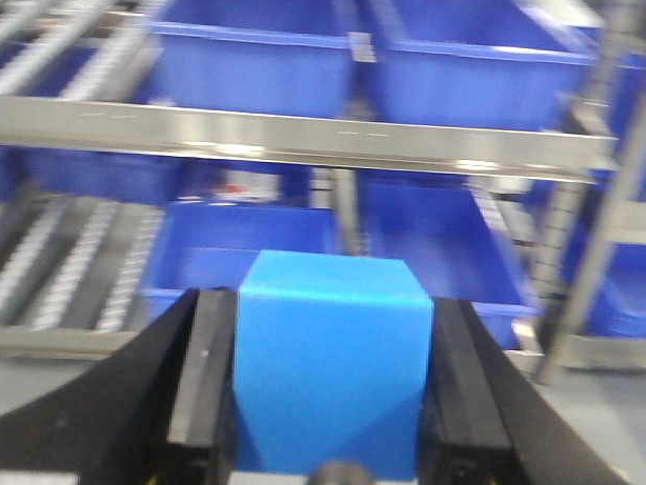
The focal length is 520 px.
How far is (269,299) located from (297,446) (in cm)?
3.3

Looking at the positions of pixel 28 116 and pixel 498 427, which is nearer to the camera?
pixel 498 427

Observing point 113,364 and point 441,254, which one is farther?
point 441,254

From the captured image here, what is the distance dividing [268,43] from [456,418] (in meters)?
0.879

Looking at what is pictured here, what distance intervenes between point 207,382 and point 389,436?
0.127 ft

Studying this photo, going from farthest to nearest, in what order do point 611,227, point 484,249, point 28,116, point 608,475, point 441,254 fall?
point 441,254 > point 484,249 > point 611,227 > point 28,116 > point 608,475

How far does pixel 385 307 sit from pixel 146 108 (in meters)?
0.937

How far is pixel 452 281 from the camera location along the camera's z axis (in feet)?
4.582

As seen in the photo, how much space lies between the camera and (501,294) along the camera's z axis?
1284 millimetres

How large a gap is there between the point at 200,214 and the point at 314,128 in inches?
19.31

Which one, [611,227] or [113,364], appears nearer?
[113,364]

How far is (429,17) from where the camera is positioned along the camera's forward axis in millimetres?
1098

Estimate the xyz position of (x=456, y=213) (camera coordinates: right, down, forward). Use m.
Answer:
(0.367, -0.082, 1.444)

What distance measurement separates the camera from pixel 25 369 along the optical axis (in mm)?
1280

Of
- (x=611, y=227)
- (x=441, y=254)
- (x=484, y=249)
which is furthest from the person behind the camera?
(x=441, y=254)

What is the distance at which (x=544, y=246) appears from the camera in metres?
1.119

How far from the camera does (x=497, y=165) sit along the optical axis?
100.8 cm

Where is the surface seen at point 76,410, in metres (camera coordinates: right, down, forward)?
(-0.033, 0.022, 0.071)

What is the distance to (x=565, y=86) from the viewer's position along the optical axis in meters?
0.971

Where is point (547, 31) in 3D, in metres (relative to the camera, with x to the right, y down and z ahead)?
(0.441, -0.417, 1.020)

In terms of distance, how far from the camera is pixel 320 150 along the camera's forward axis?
0.978m

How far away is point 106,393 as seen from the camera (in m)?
0.076

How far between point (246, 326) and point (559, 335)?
143.9 centimetres
